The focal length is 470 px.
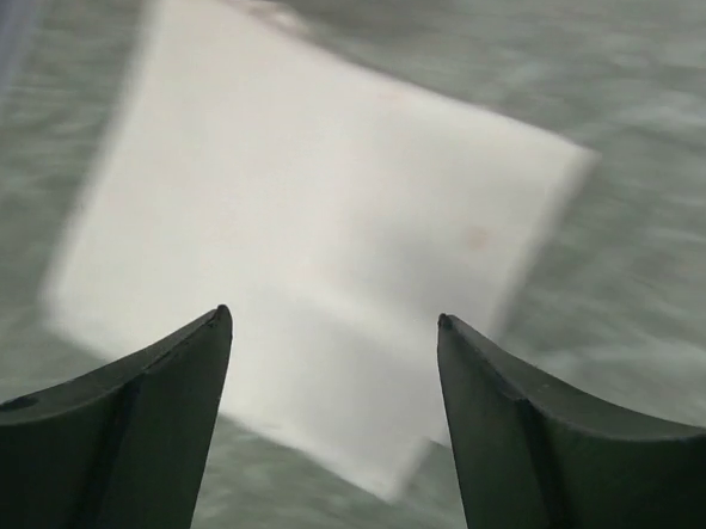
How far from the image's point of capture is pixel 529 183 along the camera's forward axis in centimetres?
27.6

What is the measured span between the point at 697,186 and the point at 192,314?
1.038 ft

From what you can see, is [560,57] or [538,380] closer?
[538,380]

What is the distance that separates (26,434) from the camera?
0.188 feet

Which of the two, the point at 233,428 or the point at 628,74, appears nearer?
the point at 628,74

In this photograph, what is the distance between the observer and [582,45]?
0.867 ft

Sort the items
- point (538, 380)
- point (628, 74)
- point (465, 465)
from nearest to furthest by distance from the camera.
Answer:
point (538, 380), point (465, 465), point (628, 74)

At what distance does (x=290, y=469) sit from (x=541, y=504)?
0.277 m

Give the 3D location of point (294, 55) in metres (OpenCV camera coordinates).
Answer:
(-0.035, -0.126, 0.281)

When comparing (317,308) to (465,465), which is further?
(317,308)

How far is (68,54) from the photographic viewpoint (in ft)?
0.970

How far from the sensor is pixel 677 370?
28.0 centimetres

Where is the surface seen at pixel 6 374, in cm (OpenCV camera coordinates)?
(-24.7, 7.8, 32.9)

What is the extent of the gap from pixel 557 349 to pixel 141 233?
275mm

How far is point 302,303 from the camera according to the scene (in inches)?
11.78

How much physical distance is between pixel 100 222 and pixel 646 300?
0.347 meters

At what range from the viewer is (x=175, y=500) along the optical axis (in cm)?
10.5

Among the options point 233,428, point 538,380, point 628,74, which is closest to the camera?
point 538,380

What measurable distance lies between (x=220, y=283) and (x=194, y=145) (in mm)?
89

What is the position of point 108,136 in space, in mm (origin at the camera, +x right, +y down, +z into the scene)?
(-158, -83, 300)

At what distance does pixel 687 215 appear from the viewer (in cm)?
26.9

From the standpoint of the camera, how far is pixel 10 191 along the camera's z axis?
311 millimetres

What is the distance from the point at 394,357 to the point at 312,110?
162 millimetres
